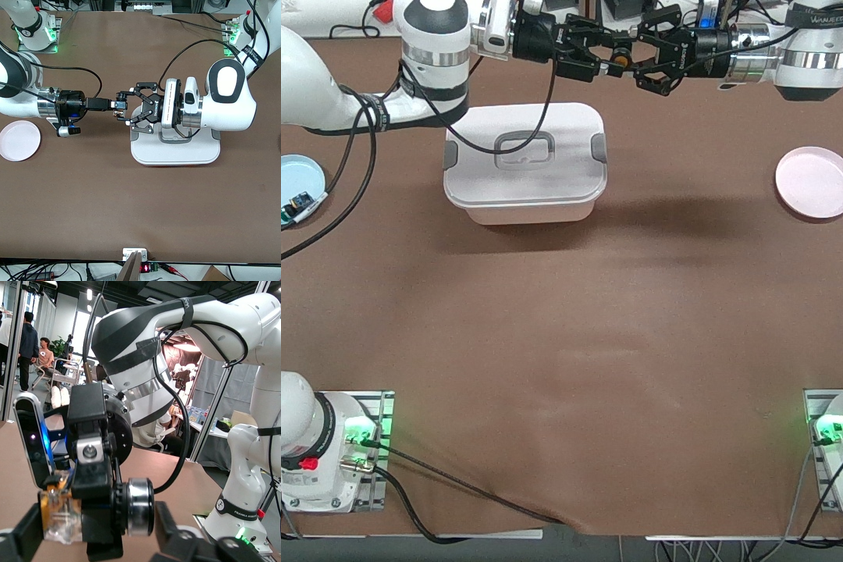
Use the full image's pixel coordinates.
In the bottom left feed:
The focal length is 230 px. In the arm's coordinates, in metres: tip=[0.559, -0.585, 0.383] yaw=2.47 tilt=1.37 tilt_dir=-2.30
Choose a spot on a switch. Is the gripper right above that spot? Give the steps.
Switch: pixel (61, 515)
Going straight down, the gripper lands at: (100, 509)
Gap right in the picture ≈ -0.025 m
Gap up in the picture ≈ -0.023 m
Picture right, in the arm's axes = (cos(yaw), sin(yaw)) = (cos(2.47), sin(2.47)) = (-0.783, 0.622)
Picture up, in the arm's axes = (-sin(yaw), cos(yaw)) = (-0.622, -0.783)
Move = gap right · picture right + gap up · picture up = -0.025 · (-0.783, 0.622) + (-0.023) · (-0.622, -0.783) = (0.034, 0.002) m
New position = tip + move = (0.559, -0.585) + (0.034, 0.002) = (0.593, -0.583) m
Length of the move = √(0.034² + 0.002²) = 0.034 m
Lined up (within 0.02 m)? 0.034 ≥ 0.02, so no
